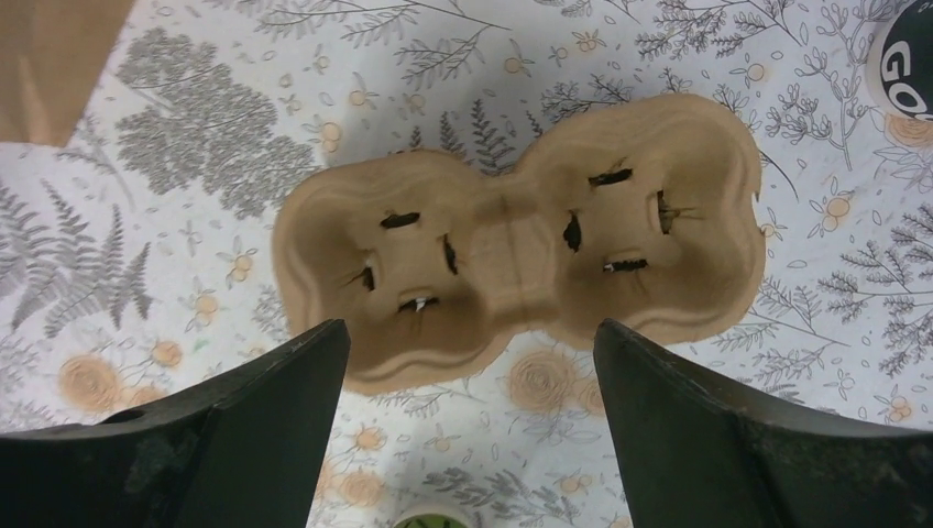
Give me the position of the brown pulp cup carrier, taking the gripper's closed fingertip point as the reference, in metres along the camera axes (x forward, y right, z up). Answer: (0.087, 0.077, 0.055)
